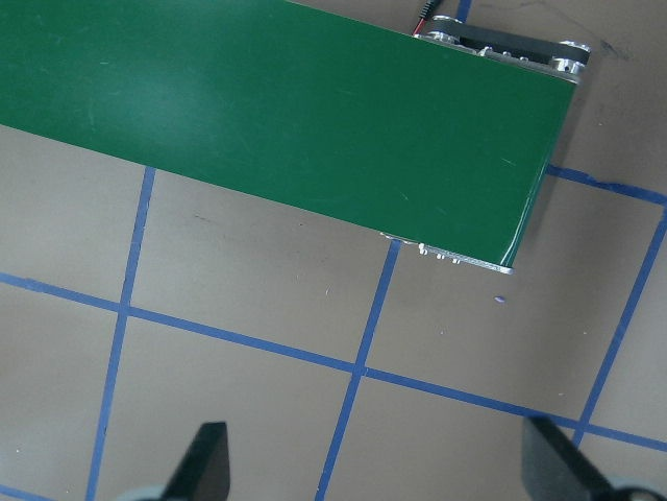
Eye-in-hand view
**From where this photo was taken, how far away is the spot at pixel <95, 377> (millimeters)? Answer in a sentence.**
The spot at pixel <95, 377> appears at a camera distance of 503 millimeters.

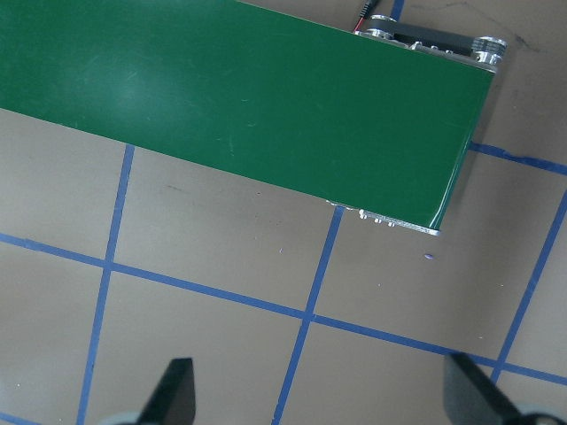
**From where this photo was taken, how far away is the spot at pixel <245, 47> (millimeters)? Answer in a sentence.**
The spot at pixel <245, 47> appears at a camera distance of 370 millimeters.

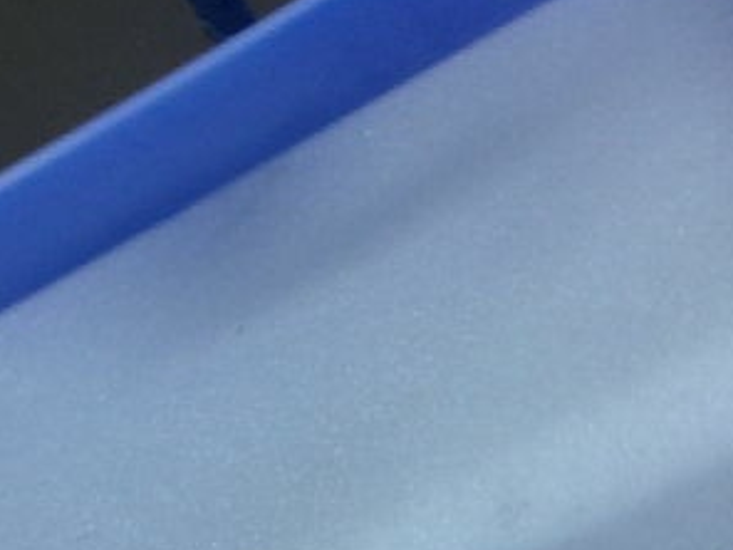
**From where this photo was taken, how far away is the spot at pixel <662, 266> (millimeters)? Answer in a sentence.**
The spot at pixel <662, 266> appears at a camera distance of 248 millimeters.

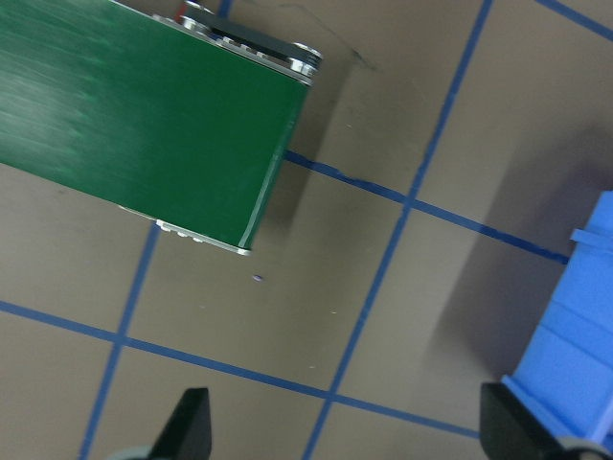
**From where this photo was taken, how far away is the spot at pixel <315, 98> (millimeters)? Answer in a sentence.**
The spot at pixel <315, 98> appears at a camera distance of 442 millimeters.

